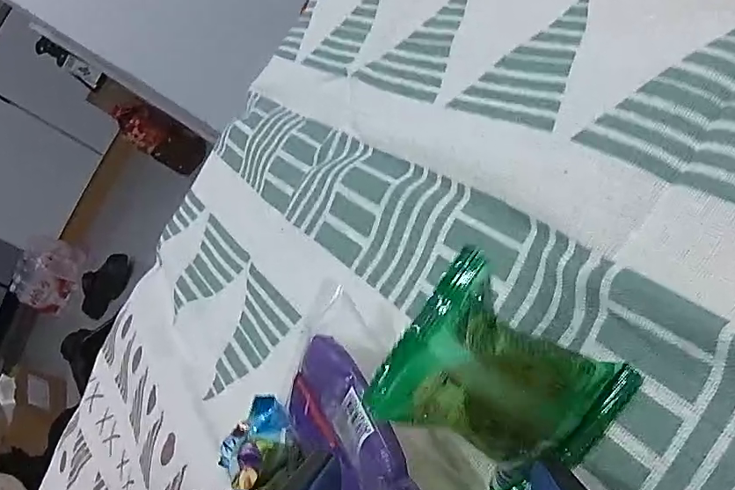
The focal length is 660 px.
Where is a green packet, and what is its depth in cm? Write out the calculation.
Pixel: (503, 389)
Opposite edges: (411, 323), (586, 455)
Span in the image = √((586 − 411)² + (455 − 323)²) = 219 px
Actual span ≈ 5.7 cm
Distance from the camera = focal length × actual span / span in the image = 660 × 5.7 / 219 = 17.2 cm
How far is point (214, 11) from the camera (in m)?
1.201
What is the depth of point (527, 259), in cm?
20.6
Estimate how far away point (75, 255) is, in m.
2.112
